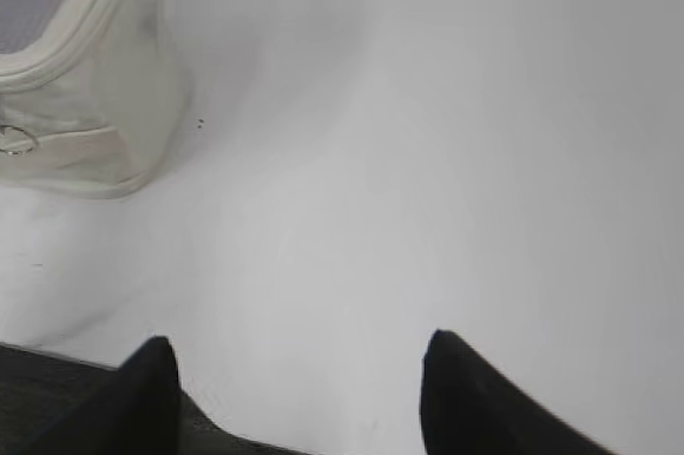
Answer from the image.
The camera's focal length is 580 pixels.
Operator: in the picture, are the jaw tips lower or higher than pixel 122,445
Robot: Higher.
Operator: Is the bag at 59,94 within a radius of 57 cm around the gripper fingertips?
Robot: Yes.
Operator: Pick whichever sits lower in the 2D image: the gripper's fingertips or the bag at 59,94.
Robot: The gripper's fingertips.
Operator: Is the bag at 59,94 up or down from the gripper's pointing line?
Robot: Up.
